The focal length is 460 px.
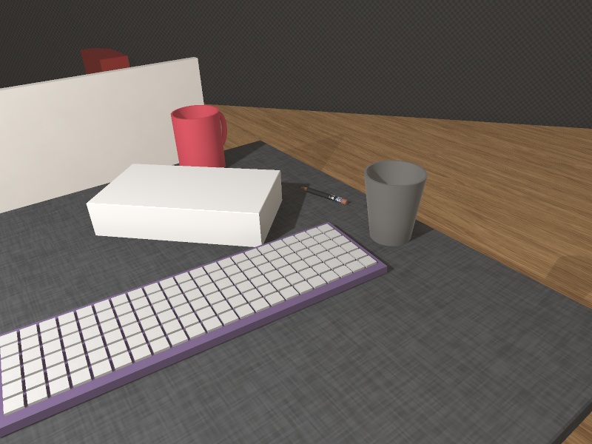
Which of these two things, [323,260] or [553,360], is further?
[323,260]

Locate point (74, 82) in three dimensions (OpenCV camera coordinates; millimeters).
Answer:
(-484, -305, 1015)

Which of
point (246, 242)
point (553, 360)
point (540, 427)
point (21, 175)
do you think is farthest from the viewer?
point (21, 175)

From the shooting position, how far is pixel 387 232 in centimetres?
62.8

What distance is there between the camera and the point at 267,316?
51.0cm

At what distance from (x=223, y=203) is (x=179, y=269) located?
0.355ft

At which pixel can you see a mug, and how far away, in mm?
(200, 135), 815 mm

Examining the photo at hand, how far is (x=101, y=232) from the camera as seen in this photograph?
685 millimetres

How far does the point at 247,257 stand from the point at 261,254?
0.02 m

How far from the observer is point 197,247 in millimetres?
654

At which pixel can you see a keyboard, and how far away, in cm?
(170,321), 50.0 cm

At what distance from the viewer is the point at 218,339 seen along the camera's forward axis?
0.49m

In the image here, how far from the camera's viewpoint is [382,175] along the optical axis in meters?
0.65

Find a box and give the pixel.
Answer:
[189, 204]

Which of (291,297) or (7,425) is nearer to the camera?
(7,425)

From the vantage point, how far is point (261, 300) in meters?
0.53

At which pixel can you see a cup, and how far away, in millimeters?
(393, 200), 593 millimeters

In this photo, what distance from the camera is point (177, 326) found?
0.49 metres

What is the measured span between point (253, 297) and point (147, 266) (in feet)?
0.57

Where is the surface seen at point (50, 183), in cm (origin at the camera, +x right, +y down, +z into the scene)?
(-56.4, -8.9, 106.9)

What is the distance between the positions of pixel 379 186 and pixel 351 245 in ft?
0.28
